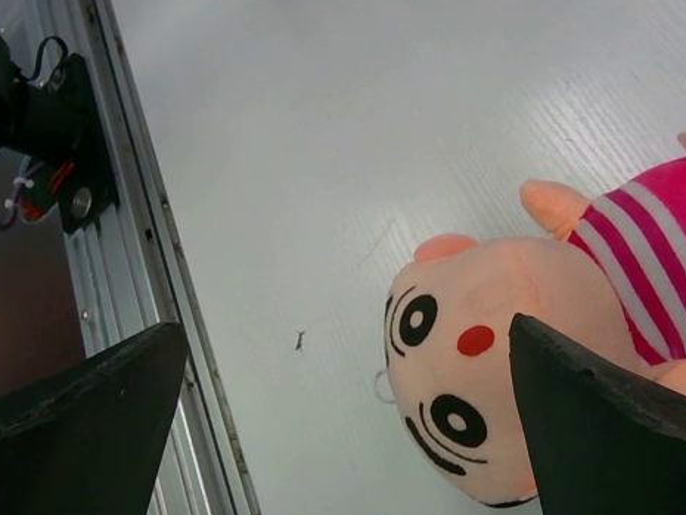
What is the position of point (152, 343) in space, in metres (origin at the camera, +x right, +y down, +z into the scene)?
(-0.042, 0.019, 0.129)

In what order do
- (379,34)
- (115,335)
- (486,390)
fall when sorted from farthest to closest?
1. (115,335)
2. (379,34)
3. (486,390)

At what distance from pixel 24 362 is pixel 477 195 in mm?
454

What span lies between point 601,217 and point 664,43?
12.4cm

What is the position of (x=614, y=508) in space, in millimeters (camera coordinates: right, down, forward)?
(41, 38, 85)

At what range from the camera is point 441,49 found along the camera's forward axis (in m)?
0.360

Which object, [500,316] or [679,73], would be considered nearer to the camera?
[500,316]

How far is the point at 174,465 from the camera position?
0.406 metres

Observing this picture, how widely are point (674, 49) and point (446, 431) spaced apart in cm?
21.8

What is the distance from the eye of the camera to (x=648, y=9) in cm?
29.1

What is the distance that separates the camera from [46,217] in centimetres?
58.2

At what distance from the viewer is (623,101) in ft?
0.947

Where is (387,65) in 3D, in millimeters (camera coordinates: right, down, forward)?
(29, -126, 382)

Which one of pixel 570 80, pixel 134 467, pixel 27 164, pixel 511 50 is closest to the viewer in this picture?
pixel 134 467

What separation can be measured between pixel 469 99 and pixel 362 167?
0.080m

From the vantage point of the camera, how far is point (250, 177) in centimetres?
43.3

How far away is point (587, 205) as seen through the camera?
23.6 centimetres

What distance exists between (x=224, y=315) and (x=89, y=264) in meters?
0.180

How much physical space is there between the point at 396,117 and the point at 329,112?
0.055 meters

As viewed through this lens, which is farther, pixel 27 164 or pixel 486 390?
pixel 27 164

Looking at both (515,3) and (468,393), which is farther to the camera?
(515,3)

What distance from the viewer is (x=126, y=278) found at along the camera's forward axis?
0.487 metres

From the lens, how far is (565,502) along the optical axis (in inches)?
4.20
